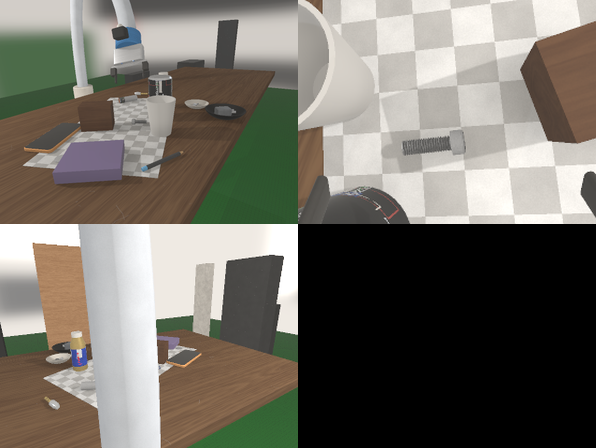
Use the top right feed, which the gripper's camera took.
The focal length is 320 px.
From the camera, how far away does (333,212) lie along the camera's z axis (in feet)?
0.498

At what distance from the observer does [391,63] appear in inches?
8.99

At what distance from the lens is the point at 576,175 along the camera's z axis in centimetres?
21.1

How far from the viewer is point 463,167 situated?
0.218m
